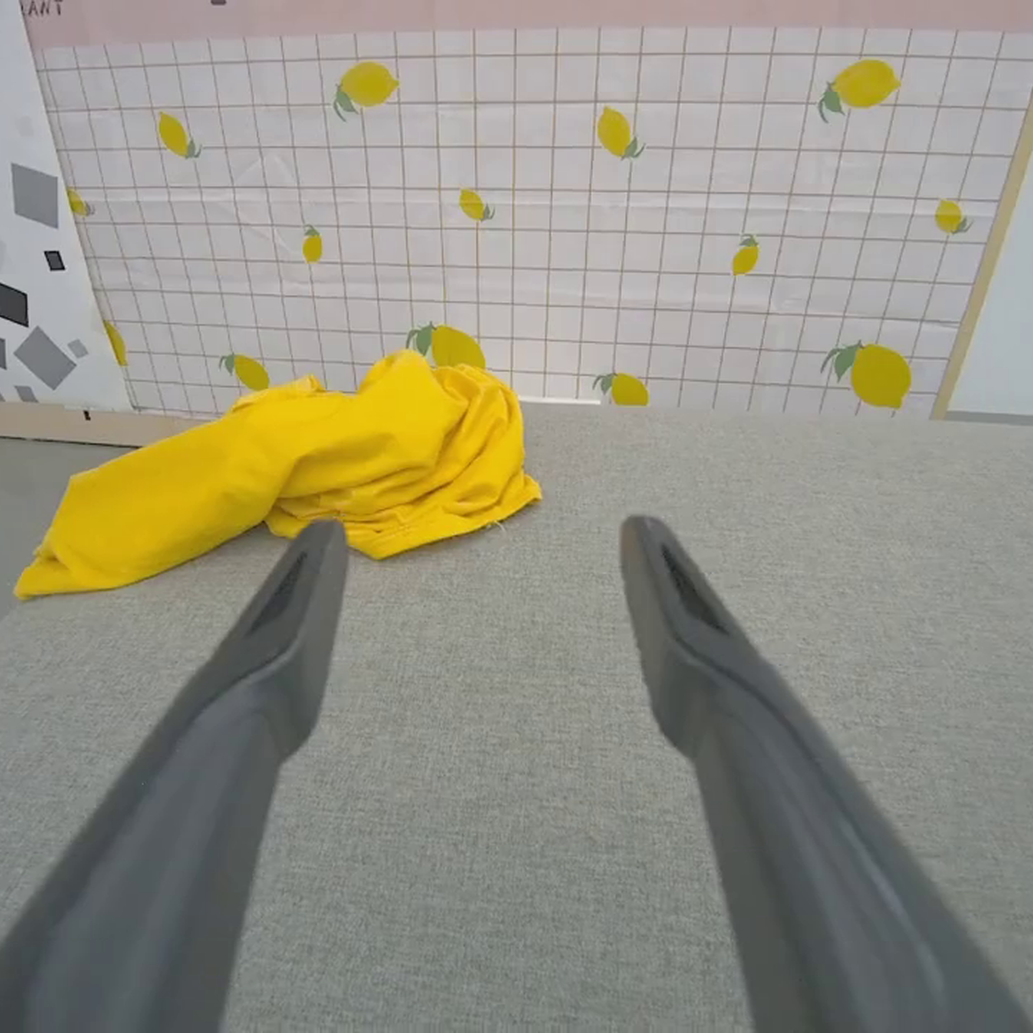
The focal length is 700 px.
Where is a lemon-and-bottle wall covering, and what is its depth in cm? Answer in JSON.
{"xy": [626, 198], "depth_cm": 87.7}
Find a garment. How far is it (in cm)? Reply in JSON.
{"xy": [390, 456], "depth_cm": 34.8}
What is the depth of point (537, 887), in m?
0.21
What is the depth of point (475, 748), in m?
0.26
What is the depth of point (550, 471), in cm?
41.2
